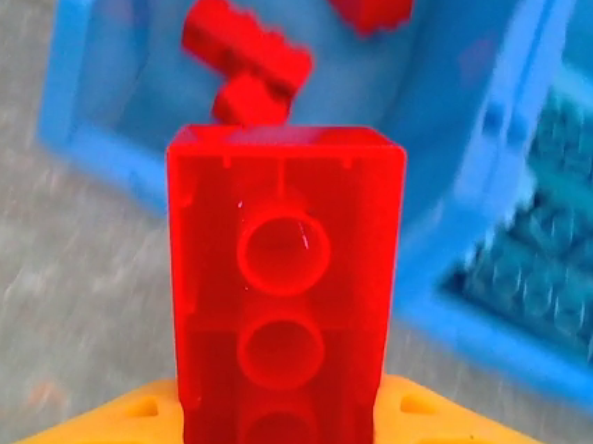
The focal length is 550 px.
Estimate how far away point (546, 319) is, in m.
0.264
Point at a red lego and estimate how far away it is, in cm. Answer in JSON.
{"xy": [286, 210], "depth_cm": 7.1}
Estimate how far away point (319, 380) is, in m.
0.079
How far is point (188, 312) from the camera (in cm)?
7.6
